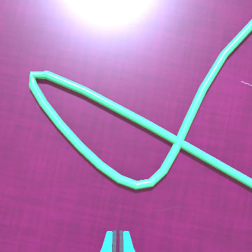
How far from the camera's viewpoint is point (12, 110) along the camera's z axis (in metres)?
0.111

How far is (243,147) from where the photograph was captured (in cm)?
11.4

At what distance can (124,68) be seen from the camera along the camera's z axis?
11.4 centimetres

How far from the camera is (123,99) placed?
113mm

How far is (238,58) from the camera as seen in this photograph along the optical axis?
117 mm

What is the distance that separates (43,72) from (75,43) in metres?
0.017

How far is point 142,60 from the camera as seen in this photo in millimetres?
115

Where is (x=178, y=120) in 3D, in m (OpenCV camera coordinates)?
(0.020, -0.002, 0.114)

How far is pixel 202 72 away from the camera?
0.116m

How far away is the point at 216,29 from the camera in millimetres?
118

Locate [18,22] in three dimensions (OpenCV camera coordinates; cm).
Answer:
(-4.1, -4.0, 11.4)

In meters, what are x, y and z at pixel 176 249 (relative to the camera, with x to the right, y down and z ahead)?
(0.019, 0.045, 0.109)

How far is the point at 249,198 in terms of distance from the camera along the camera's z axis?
4.42 inches
